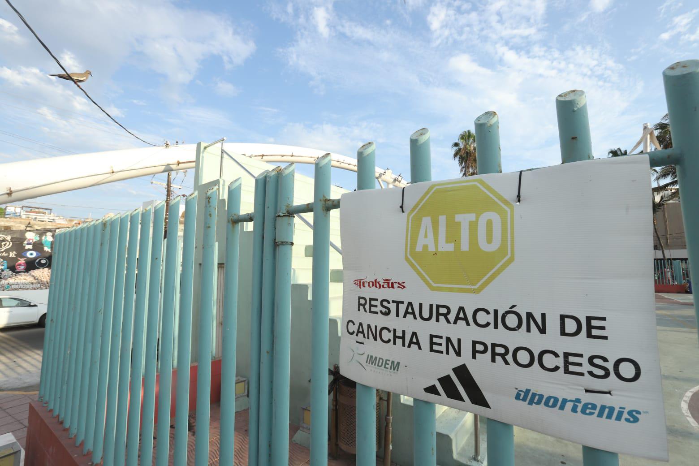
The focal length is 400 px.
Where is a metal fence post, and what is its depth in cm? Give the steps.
Location: (115, 342)
Opposite edges: (107, 464), (126, 214)
Span in the image = √((126 - 107)² + (464 - 214)²) = 251 px
True span ≈ 220.1 cm
Depth = focal length × true span / span in the image = 400 × 220.1 / 251 = 350.8 cm
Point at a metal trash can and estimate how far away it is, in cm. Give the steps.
Location: (350, 416)
Opposite edges: (348, 378), (353, 453)
Span in the image = √((353 - 348)² + (453 - 378)²) = 75 px
True span ≈ 83.8 cm
Depth = focal length × true span / span in the image = 400 × 83.8 / 75 = 446.9 cm
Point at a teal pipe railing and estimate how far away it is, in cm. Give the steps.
Location: (97, 330)
Opposite edges: (87, 451), (110, 218)
Span in the image = √((110 - 87)² + (451 - 218)²) = 234 px
True span ≈ 219.5 cm
Depth = focal length × true span / span in the image = 400 × 219.5 / 234 = 375.2 cm
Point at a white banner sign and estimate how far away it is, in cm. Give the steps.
Location: (513, 298)
Opposite edges: (343, 248), (656, 343)
Span in the image = √((656 - 343)² + (343 - 248)²) = 327 px
True span ≈ 142.7 cm
Depth = focal length × true span / span in the image = 400 × 142.7 / 327 = 174.6 cm
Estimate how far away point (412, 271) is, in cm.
196.1
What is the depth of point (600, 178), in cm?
163.3
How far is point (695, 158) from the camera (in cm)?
157.4
